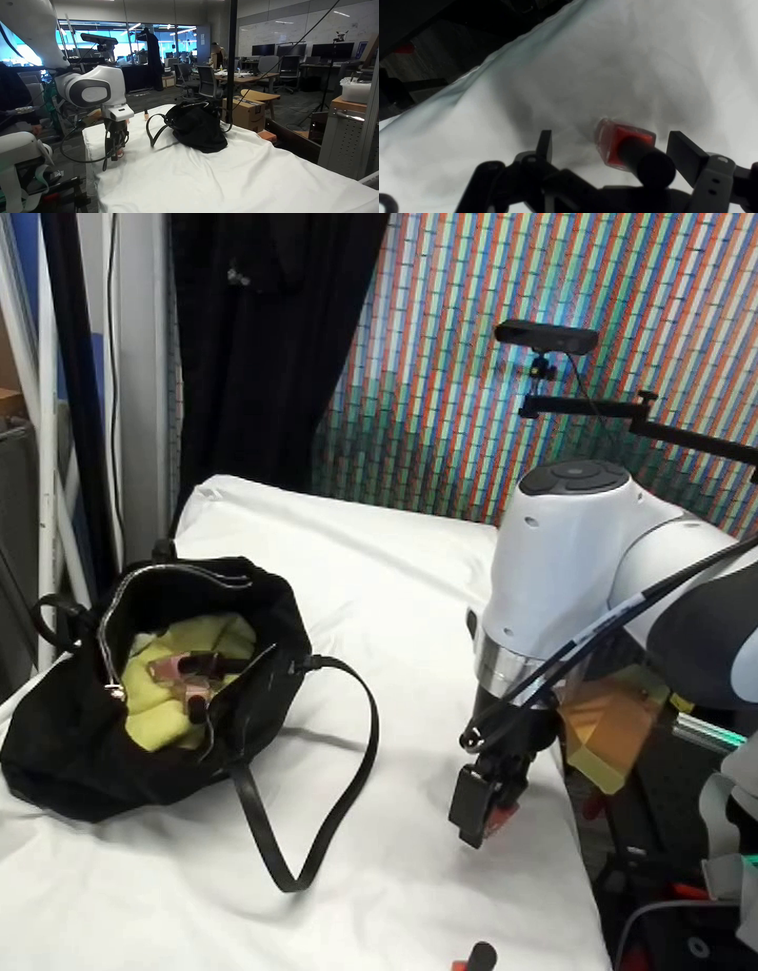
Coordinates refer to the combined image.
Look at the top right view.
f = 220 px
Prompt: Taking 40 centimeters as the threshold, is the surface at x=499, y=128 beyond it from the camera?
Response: no

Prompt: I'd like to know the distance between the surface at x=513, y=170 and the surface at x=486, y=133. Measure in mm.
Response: 78

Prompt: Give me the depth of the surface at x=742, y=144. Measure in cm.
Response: 17.6

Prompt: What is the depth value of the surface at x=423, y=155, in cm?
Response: 18.4

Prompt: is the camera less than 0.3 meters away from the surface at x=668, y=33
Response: yes

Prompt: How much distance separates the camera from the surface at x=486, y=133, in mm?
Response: 179

